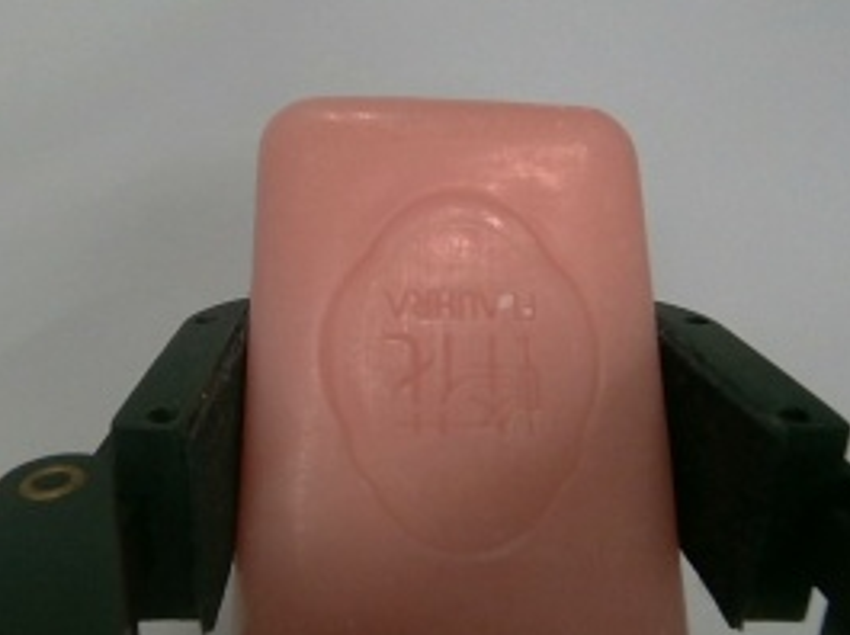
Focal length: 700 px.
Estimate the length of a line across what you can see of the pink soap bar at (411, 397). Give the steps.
Real size ≈ 4.5 cm
Edge pixels: (248, 397), (659, 397)
Size in the image = 659 - 248 = 411 px
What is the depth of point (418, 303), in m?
0.074
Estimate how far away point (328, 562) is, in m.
0.068
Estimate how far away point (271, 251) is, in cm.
7.7
